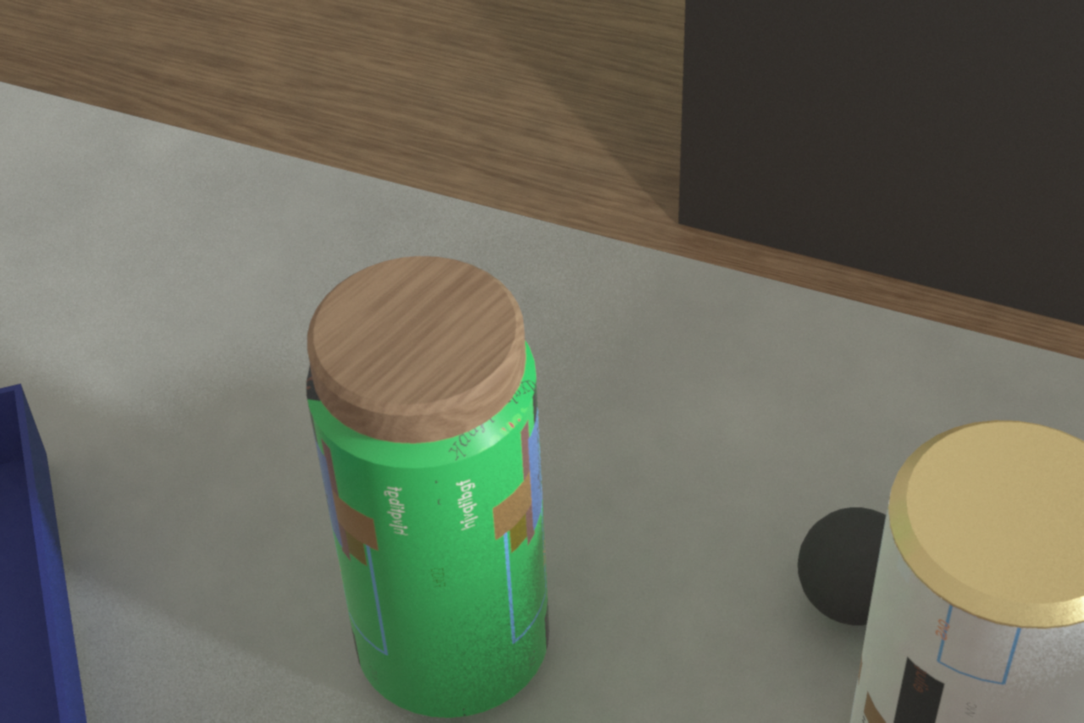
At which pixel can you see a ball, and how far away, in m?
[842,563], 0.567 m

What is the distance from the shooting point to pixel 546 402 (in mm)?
659

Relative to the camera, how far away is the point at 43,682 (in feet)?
1.903

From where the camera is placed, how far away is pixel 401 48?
2135mm

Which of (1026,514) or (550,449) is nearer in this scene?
(1026,514)

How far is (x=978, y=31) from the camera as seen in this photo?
1.609 m

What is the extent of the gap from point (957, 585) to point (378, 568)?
0.523 ft

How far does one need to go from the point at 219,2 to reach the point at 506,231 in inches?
62.14

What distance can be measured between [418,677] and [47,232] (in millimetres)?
277

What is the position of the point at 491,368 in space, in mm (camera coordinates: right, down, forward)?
(-13, 2, 471)

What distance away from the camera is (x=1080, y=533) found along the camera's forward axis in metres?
0.463

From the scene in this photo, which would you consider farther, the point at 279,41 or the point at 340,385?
the point at 279,41

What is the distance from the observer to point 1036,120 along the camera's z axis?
165.2 centimetres

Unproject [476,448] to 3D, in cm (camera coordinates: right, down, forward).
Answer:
(-1.7, 2.3, 47.8)

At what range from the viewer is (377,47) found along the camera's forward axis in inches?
84.17

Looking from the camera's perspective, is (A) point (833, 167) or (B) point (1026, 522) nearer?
(B) point (1026, 522)

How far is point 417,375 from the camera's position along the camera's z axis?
470 mm

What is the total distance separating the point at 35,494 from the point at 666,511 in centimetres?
20.7
